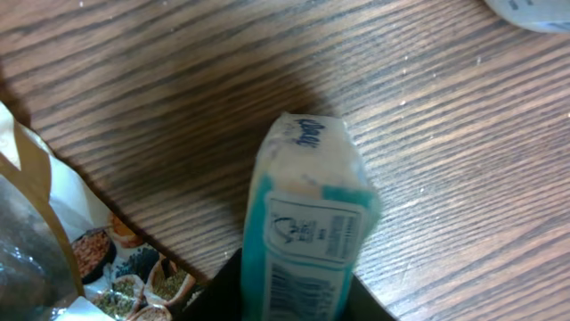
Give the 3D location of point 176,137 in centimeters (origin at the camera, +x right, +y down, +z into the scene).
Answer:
(-3.8, -0.8, 9.9)

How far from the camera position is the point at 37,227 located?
0.085 meters

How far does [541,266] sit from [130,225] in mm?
184

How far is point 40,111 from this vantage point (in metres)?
0.092

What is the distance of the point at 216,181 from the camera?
0.349ft

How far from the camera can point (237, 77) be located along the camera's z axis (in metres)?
0.093

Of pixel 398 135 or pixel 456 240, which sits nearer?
pixel 398 135

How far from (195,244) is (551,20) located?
0.133 meters

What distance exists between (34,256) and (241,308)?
0.064 metres

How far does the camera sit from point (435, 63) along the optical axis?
0.096 meters

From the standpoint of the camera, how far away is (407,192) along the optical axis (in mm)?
115

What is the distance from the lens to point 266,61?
0.302 feet

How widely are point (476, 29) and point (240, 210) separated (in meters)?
0.102

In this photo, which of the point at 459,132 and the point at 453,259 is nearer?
the point at 459,132

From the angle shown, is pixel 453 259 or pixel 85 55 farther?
pixel 453 259

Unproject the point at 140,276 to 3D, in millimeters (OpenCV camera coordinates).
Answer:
(-51, 41, 101)

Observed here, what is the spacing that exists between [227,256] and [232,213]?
0.82 inches

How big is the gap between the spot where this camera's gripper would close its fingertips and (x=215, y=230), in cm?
3.4

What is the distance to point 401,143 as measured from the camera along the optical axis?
0.349 ft

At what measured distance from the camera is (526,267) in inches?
5.33

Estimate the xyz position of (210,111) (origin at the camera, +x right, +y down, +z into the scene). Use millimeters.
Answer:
(-25, -17, 97)

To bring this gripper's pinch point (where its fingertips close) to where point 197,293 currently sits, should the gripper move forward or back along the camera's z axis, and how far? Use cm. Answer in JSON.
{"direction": "forward", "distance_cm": 2.1}

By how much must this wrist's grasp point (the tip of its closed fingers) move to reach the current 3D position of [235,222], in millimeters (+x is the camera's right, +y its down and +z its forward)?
(-19, -10, 19)

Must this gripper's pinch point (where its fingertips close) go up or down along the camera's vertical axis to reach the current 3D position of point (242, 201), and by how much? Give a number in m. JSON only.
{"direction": "up", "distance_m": 0.018}

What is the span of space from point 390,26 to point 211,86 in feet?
0.197
